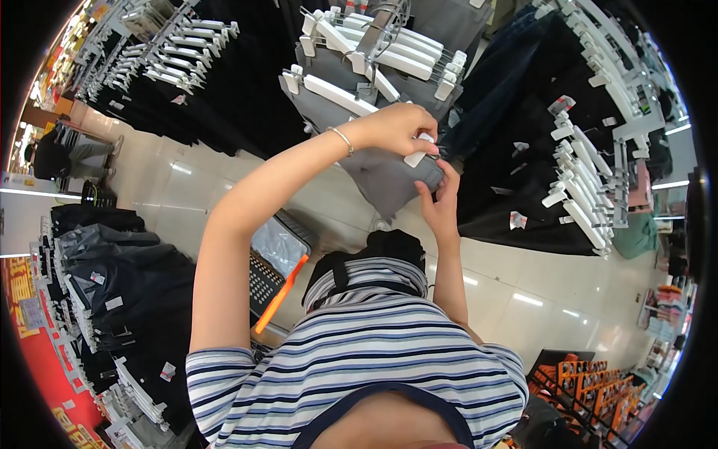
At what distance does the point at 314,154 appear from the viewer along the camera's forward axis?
25.7 centimetres

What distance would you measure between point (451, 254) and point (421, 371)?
234mm

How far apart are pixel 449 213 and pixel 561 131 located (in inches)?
12.96

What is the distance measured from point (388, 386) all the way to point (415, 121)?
296 mm

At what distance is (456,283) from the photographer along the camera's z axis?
38.9cm

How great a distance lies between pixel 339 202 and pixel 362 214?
179 millimetres

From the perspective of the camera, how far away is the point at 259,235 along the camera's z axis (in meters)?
1.281

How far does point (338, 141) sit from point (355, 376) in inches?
10.29

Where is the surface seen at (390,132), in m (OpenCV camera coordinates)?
(0.047, -0.117, 0.274)

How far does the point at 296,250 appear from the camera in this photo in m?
1.309

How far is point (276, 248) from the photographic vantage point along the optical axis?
1281mm

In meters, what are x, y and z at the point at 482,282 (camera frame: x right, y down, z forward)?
(0.924, 0.408, 1.426)

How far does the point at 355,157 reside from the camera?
0.467 meters

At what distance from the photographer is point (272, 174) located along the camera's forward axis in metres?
0.246

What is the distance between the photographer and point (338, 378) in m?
0.184

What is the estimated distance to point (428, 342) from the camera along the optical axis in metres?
0.220

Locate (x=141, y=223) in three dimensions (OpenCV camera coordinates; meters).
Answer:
(-2.296, -0.013, 1.692)

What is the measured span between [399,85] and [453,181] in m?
0.234
